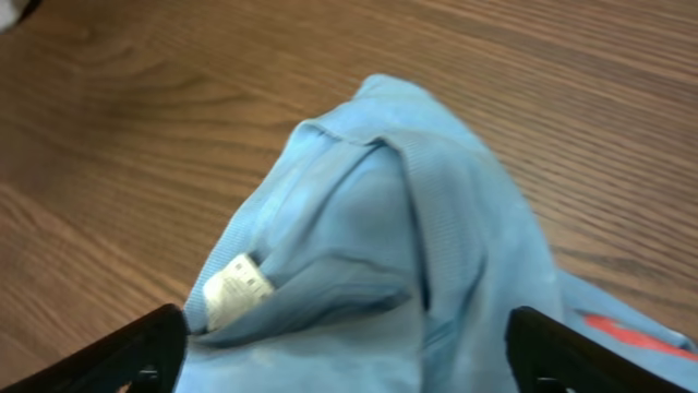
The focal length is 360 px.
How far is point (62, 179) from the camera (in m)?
0.234
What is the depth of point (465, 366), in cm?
13.2
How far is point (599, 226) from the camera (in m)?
0.175
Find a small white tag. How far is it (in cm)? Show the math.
Location: (238, 287)
Opposite edges: (207, 310), (259, 271)
Size in the image = √((259 - 207)² + (310 - 271)²) = 65 px
Actual size ≈ 2.8 cm
Distance = focal length × actual size / size in the image = 360 × 2.8 / 65 = 15.5 cm
